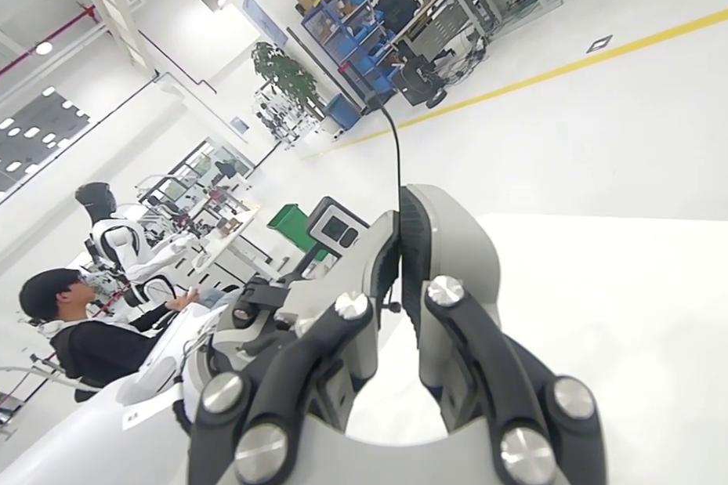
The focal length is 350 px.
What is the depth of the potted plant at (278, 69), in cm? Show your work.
Real size ≈ 115.9 cm
Opposite edges: (253, 49), (316, 99)
Apparent size = √((316 - 253)² + (99 - 49)²) = 80 px
Depth = focal length × real size / apparent size = 350 × 115.9 / 80 = 507.1 cm
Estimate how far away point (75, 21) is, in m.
5.40
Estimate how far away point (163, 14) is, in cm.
571.2
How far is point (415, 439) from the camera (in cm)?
36.4
